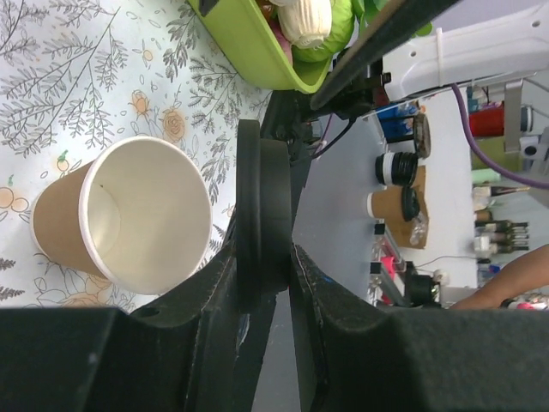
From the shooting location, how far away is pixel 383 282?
85.7 centimetres

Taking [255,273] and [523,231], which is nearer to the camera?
[255,273]

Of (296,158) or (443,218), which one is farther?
(443,218)

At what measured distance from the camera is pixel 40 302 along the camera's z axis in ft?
0.717

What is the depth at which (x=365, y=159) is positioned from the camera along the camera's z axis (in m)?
0.836

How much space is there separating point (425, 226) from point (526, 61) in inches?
77.81

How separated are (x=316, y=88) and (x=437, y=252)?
2.210 meters

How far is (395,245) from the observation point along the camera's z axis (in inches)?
37.13

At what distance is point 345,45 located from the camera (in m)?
0.425

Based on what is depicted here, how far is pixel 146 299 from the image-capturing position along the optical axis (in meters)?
0.285

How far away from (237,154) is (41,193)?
0.160 m

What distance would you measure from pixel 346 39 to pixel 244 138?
14.15 inches

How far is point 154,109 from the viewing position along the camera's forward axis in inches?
12.05

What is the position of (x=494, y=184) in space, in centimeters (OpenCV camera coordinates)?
(166.6, -18.3, 244.4)

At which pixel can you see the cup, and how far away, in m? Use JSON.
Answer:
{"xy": [138, 215], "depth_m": 0.254}

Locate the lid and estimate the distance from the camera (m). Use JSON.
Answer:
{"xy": [263, 206], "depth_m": 0.124}

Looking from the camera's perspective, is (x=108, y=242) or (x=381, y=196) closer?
(x=108, y=242)

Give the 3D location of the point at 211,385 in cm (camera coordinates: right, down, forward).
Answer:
(-1.3, 4.0, 7.5)

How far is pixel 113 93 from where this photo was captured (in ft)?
0.894
